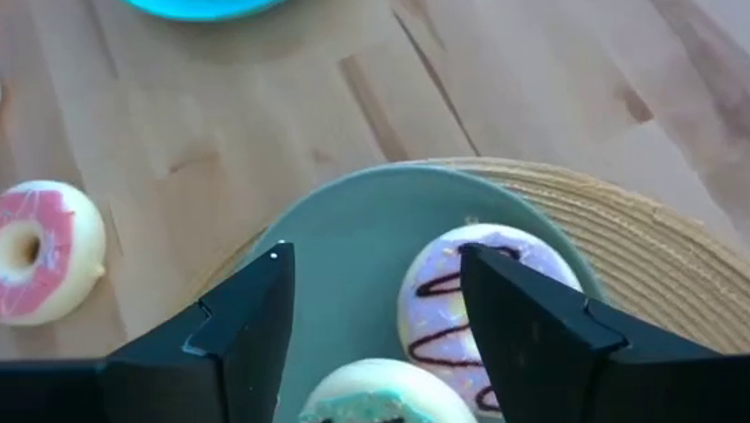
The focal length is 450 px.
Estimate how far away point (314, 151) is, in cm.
25.7
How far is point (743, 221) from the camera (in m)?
0.210
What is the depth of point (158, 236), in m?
0.264
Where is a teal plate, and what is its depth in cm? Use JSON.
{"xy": [361, 227], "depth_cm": 23.4}
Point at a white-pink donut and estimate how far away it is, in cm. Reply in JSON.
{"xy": [37, 247], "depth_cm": 26.0}
